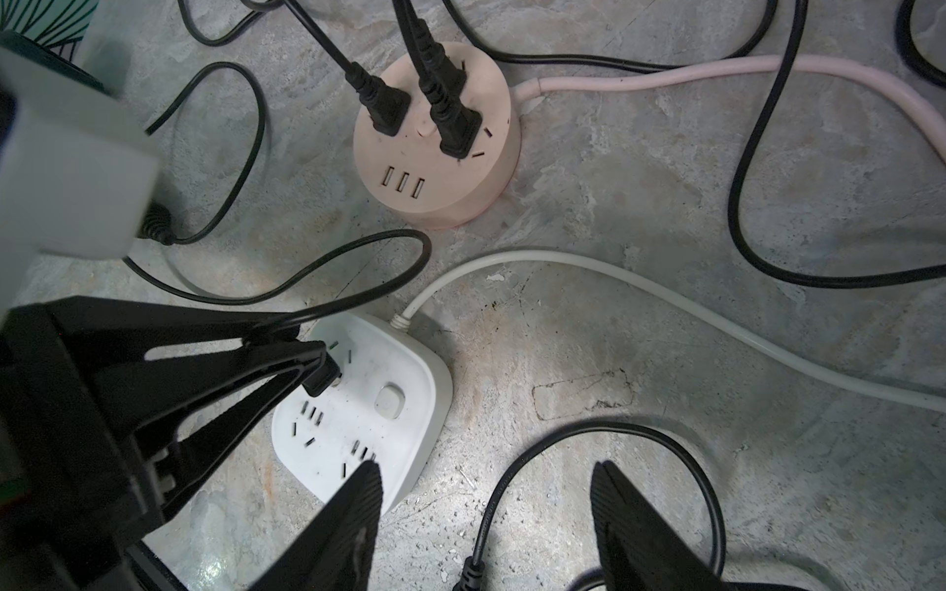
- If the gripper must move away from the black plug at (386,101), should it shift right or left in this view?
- Right.
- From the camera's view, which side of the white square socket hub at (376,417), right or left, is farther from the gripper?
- Left.
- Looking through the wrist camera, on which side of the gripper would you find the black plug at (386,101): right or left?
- Left.
